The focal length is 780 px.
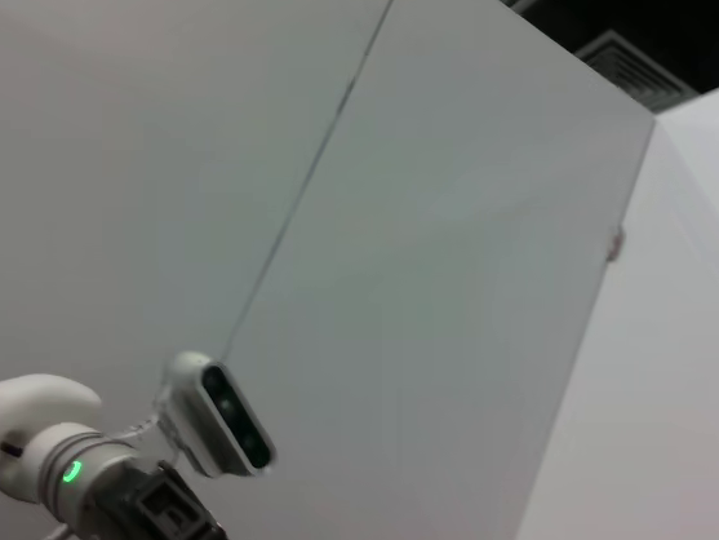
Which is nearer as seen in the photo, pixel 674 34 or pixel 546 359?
pixel 546 359

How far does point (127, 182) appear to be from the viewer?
2.371 feet

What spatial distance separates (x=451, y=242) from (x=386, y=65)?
0.21 meters

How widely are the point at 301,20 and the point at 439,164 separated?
218 millimetres

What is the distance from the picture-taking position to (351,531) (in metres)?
0.78

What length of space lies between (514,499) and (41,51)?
672 mm

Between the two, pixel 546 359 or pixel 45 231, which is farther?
pixel 546 359

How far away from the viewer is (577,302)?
97.2 centimetres

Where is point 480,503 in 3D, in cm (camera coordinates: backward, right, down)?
(-86.4, 13.4, 25.8)

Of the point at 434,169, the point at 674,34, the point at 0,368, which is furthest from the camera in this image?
the point at 674,34

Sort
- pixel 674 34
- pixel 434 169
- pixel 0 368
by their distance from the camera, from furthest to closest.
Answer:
1. pixel 674 34
2. pixel 434 169
3. pixel 0 368

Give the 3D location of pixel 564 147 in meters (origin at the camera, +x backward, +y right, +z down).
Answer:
(-0.996, 0.260, -0.154)

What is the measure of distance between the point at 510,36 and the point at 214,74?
15.63 inches

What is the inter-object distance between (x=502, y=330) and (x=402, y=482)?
0.709ft

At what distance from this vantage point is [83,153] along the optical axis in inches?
27.89

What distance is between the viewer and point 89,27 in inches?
28.76

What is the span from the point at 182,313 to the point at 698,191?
2.130 feet

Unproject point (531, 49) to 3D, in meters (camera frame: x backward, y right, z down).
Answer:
(-0.994, 0.216, -0.277)

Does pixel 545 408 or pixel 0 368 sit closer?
pixel 0 368

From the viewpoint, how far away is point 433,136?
896mm

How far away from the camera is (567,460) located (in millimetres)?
890

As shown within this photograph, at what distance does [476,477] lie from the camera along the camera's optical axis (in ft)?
2.84

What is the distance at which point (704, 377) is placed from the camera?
0.83 meters
